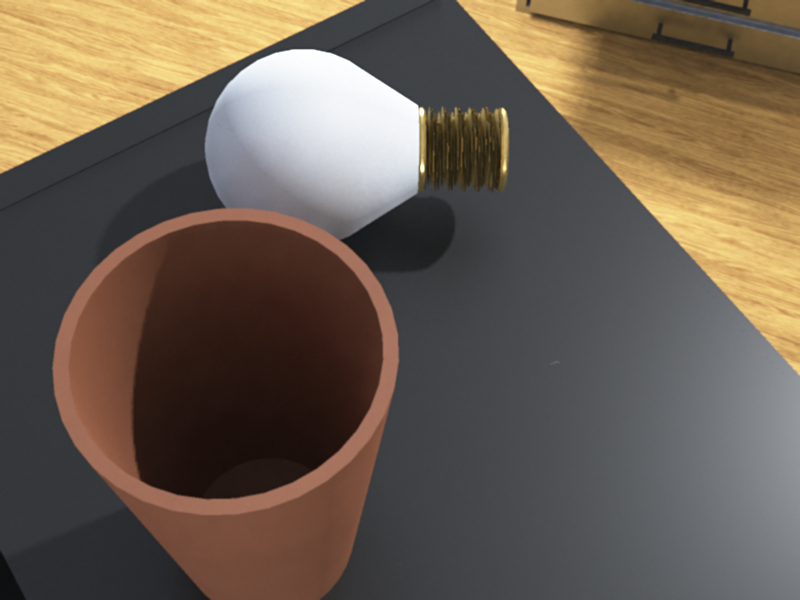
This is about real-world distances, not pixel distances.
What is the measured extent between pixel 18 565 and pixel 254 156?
12.7 centimetres

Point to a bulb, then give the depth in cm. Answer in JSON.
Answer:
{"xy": [340, 143], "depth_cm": 32.7}

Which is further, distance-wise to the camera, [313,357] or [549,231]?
[549,231]

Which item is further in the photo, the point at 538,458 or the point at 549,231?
the point at 549,231

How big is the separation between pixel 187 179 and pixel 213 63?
5.551 ft

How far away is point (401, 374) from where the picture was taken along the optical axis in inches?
13.76

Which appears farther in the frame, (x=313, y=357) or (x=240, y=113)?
(x=240, y=113)

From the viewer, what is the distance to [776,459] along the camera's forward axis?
33.9 cm

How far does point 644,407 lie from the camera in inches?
13.62

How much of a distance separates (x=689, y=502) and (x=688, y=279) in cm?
7.3

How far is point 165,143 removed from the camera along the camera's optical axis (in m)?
0.389

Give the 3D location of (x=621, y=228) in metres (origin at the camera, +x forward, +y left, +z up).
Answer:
(0.377, -0.070, 0.023)

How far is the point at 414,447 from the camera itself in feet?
1.109

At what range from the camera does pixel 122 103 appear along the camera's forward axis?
1969mm

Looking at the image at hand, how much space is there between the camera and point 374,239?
37.3 cm

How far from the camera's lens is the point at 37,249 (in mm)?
368

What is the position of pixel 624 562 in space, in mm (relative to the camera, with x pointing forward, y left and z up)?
(323, -61, -71)

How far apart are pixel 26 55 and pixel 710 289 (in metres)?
1.850
